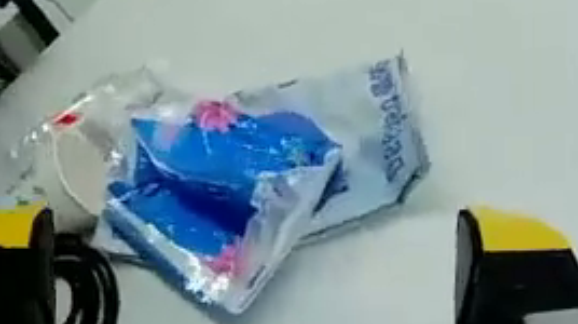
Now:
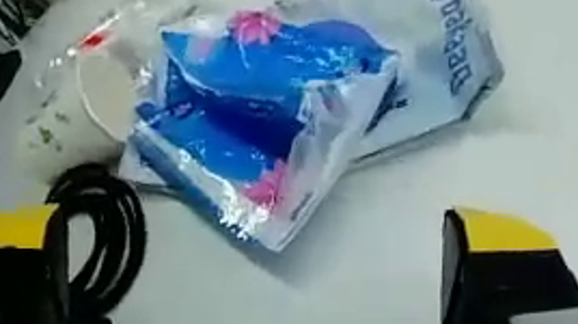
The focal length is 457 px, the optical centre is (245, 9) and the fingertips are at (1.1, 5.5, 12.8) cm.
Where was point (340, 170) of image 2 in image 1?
[290, 247]
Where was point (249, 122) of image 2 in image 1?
[209, 203]
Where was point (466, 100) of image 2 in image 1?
[400, 187]
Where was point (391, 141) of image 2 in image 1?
[335, 221]
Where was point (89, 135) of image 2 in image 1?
[65, 207]
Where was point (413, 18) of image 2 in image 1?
[355, 113]
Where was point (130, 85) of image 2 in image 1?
[103, 165]
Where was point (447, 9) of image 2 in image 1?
[386, 105]
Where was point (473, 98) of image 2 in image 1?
[405, 185]
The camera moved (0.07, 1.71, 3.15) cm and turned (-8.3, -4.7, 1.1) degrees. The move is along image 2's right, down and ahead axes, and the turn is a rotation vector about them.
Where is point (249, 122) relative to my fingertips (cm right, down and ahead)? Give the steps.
In image 1: (209, 203)
Lens distortion: too large to triangulate
Depth by eye ≈ 20.7 cm
Right of the camera = (x - centre x) * depth / focal length = (249 - 245) * 20.7 / 457 = 0.2 cm
Down from the camera = (y - centre y) * depth / focal length = (122 - 9) * 20.7 / 457 = 5.1 cm
Offset = (right, down, depth) - fingertips = (0.2, 5.1, 20.7) - (1.1, 5.5, 12.8) = (-0.9, -0.4, 7.9) cm
Between the fingers? no
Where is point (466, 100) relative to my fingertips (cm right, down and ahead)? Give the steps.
In image 1: (400, 187)
Lens distortion: too large to triangulate
Depth by eye ≈ 16.8 cm
Right of the camera ≈ 9.0 cm
Down from the camera ≈ 3.7 cm
Offset = (right, down, depth) - fingertips = (9.0, 3.7, 16.8) - (1.1, 5.5, 12.8) = (7.9, -1.8, 4.0) cm
Between the fingers? no
